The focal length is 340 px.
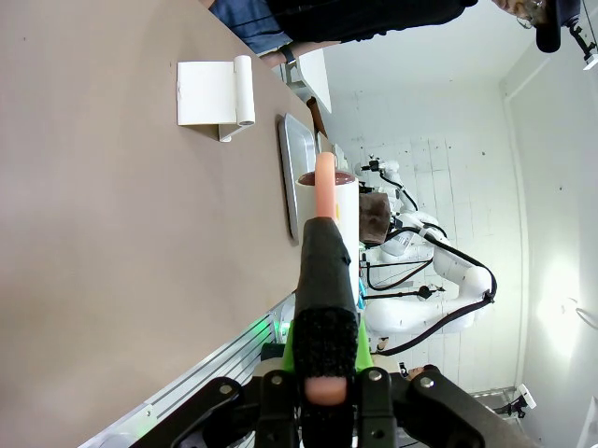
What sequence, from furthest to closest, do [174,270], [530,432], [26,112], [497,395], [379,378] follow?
[497,395]
[530,432]
[174,270]
[26,112]
[379,378]

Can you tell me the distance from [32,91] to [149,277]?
243mm

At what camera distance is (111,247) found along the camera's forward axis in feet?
1.036

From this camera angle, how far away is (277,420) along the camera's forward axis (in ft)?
0.285

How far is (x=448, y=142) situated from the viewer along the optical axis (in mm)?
3454

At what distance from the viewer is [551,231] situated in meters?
2.513

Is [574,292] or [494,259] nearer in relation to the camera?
[574,292]

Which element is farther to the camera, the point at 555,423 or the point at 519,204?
the point at 519,204

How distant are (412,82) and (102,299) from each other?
12.720ft

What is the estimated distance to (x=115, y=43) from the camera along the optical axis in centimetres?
31.9

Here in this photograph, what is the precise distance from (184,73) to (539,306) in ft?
11.982

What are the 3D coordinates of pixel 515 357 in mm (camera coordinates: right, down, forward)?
(2559, 1514, 3251)

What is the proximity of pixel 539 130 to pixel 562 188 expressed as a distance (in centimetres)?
63.5

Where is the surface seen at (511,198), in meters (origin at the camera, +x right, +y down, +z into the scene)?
(2.337, -0.339, 3.225)

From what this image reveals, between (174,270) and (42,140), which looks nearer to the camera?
(42,140)

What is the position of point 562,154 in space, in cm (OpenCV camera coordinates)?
(218.0, -62.0, 216.9)

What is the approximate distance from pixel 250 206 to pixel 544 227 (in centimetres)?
314.8

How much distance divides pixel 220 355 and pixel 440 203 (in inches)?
132.04

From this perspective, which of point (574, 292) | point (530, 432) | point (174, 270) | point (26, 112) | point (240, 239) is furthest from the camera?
point (530, 432)

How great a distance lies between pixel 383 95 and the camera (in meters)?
3.645

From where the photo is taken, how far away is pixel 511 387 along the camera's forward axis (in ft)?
10.687

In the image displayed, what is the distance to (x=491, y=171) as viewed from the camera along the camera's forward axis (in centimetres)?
329.6

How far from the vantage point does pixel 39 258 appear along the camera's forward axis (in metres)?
0.228
